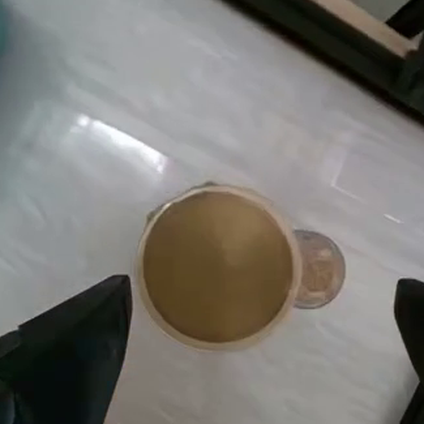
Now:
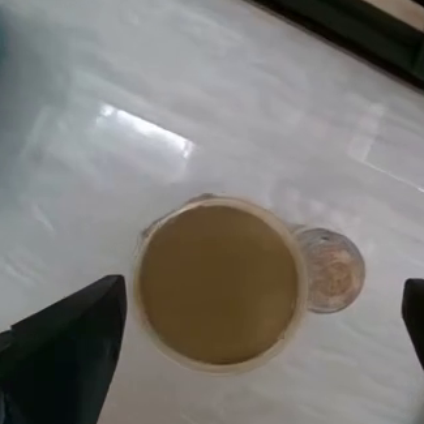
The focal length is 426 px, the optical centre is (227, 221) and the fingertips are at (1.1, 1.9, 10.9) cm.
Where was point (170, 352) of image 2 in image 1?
[166, 328]
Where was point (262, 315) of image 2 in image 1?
[257, 297]
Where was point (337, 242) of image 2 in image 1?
[319, 240]
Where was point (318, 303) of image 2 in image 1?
[302, 298]
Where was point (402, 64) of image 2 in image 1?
[383, 85]
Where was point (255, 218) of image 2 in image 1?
[255, 207]
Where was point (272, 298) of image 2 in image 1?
[266, 281]
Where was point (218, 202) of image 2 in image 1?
[221, 189]
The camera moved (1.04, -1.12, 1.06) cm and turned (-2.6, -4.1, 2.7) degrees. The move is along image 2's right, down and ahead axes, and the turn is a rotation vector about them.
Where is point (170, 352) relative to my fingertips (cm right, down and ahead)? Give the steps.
Match in image 1: (166, 328)
Lens distortion: small
Without the rotation = (166, 328) rotated by (2.6, 4.1, -2.7) degrees = (202, 309)
Disparity in y = 309 - 352 = -43 px
Pixels from centre = 309 - 221 = 88 px
Depth = (focal length · move down - pixels from centre · move ahead) / disparity = (426 · (-1.12) - 88 · 1.06) / (-43) = (-477.12 - 93.28) / (-43) = -570.4 / (-43) = 13.3 cm
Right of the camera = (x - centre x) · depth / focal length = (170 - 227) · 13.3 / 426 = -1.8 cm
Down from the camera = (y - centre y) · depth / focal length = (352 - 221) · 13.3 / 426 = 4.1 cm
Offset = (right, down, depth) - fingertips = (-1.8, 4.1, 13.3) - (1.1, 1.9, 10.9) = (-2.9, 2.2, 2.4) cm
Between the fingers? no
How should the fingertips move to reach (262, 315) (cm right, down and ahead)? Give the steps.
Match in image 1: (257, 297)
Lens distortion: small
Without the rotation = (257, 297) rotated by (2.6, 4.1, -2.7) degrees = (291, 276)
Disparity in y = 276 - 315 = -39 px
Pixels from centre = 276 - 221 = 55 px
Depth = (focal length · move down - pixels from centre · move ahead) / disparity = (426 · (-1.12) - 55 · 1.06) / (-39) = (-477.12 - 58.3) / (-39) = -535.42 / (-39) = 13.7 cm
Right of the camera = (x - centre x) · depth / focal length = (262 - 227) · 13.7 / 426 = 1.1 cm
Down from the camera = (y - centre y) · depth / focal length = (315 - 221) · 13.7 / 426 = 3.0 cm
Offset = (right, down, depth) - fingertips = (1.1, 3.0, 13.7) - (1.1, 1.9, 10.9) = (0.0, 1.1, 2.8) cm
Between the fingers? no
